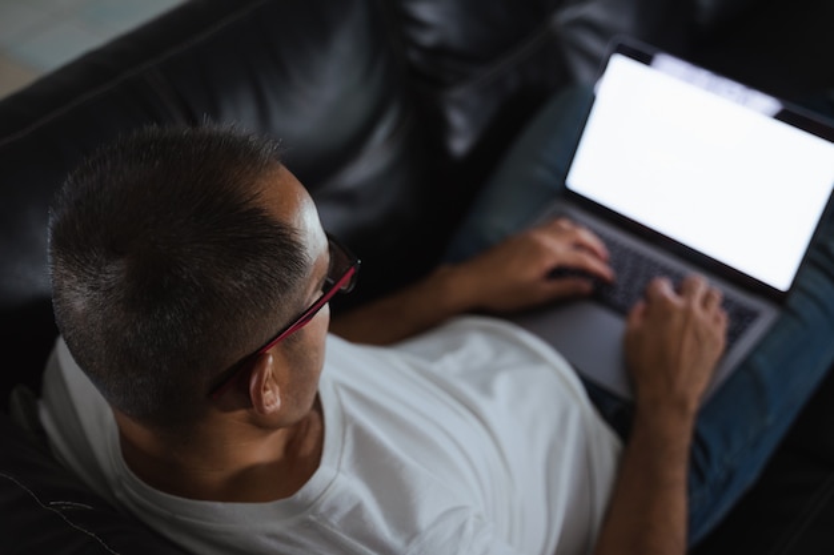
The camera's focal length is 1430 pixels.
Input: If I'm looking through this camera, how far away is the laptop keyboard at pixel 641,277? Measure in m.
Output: 1.584 m.
